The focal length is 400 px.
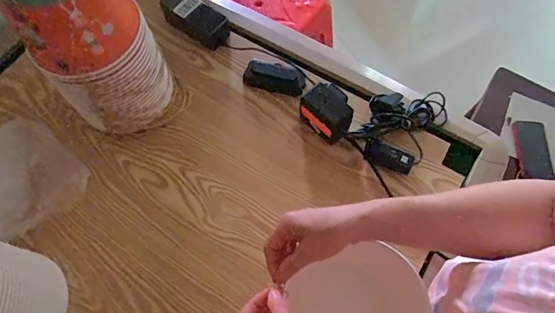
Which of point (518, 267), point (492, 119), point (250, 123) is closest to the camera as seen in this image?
point (518, 267)

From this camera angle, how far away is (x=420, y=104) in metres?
0.69

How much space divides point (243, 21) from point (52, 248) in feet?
1.72

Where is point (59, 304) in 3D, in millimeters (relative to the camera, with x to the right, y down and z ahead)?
(-310, 210, 563)

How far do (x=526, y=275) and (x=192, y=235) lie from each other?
1.460ft

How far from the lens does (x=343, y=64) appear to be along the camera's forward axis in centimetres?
73.5

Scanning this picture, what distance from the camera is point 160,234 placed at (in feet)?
2.00

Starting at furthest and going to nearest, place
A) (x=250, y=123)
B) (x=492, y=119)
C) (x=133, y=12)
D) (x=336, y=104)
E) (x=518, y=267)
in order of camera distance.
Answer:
(x=492, y=119) > (x=250, y=123) > (x=336, y=104) > (x=133, y=12) > (x=518, y=267)

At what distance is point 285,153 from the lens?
67.0cm

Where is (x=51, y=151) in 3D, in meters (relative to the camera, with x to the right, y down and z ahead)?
(-0.363, -0.008, 0.637)

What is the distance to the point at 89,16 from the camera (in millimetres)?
479

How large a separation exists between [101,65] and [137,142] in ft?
0.59

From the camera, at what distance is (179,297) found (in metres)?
0.57

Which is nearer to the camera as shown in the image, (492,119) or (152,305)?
(152,305)

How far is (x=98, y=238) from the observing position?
1.995ft

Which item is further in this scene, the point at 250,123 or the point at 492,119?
the point at 492,119

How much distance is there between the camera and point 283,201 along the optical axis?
0.64 m

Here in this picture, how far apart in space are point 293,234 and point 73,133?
0.46 m

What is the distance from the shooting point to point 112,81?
1.832 ft

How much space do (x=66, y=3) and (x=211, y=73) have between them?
0.31 metres

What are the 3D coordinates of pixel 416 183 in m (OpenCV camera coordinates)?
(0.223, 0.043, 0.633)

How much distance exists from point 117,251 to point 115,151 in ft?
0.55

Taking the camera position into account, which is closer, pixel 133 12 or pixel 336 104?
pixel 133 12
